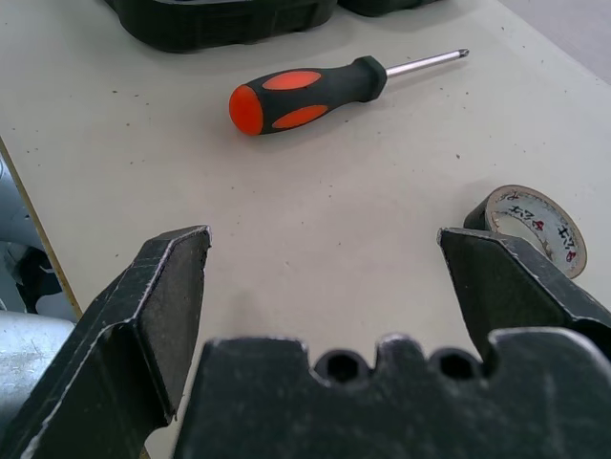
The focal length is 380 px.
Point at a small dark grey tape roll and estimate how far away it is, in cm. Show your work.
Location: (528, 221)
Opposite edges: (483, 200), (587, 250)
Size in pixels = sqrt((587 - 483)^2 + (250 - 200)^2) = 115 px
Real size: about 5.3 cm
Depth = focal length * real size / size in pixels = 380 * 5.3 / 115 = 17.5 cm
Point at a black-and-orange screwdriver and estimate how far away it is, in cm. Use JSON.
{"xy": [315, 87], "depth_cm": 18.2}
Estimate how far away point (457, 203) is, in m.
0.197
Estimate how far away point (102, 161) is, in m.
0.156
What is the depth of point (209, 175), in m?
0.166
